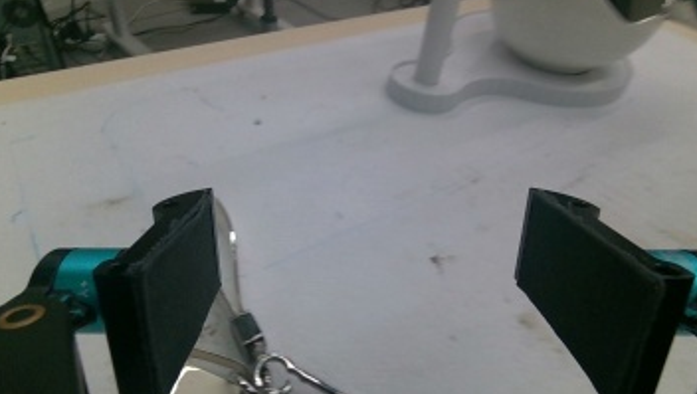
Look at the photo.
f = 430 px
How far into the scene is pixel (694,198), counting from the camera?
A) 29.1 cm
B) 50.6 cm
A

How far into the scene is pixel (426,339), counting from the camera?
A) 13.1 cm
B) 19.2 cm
B

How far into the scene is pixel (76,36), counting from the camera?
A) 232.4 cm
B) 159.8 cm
B

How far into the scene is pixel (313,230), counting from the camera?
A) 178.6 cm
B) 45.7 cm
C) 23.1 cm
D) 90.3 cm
C

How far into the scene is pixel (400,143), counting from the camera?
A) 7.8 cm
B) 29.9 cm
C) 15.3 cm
B

